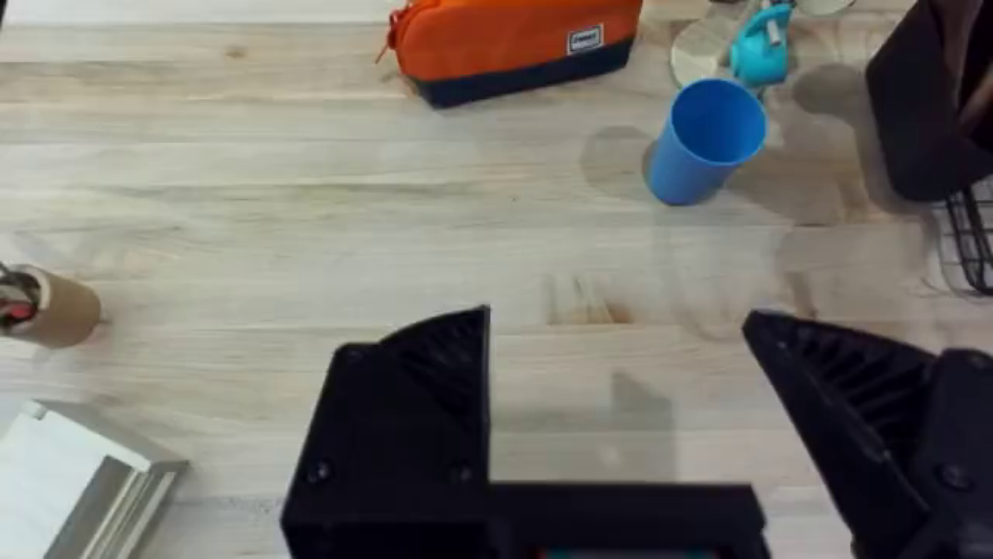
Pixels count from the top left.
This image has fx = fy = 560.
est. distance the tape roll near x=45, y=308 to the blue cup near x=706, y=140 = 572 mm.
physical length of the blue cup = 116 mm.
